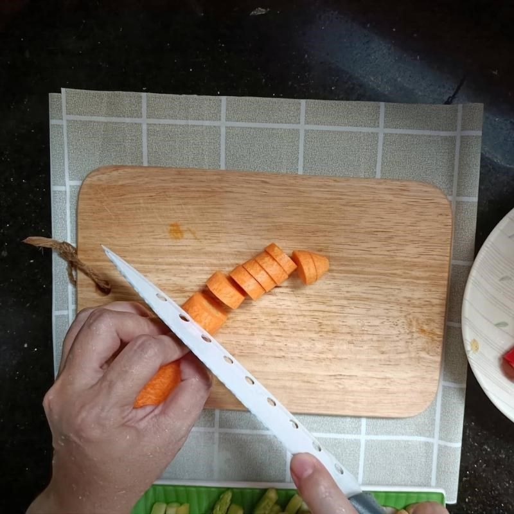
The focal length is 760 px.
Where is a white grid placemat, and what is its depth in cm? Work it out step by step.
Position in the image: (300, 153)
Edges: (171, 96), (457, 481)
Size in the image = √((457 - 171)² + (481 - 96)²) = 480 px
Actual size ≈ 43.0 cm
Distance from the camera = focal length × actual size / size in the image = 760 × 43.0 / 480 = 68.1 cm
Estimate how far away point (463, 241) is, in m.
0.684
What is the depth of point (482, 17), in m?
0.682
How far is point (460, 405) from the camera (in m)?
0.694
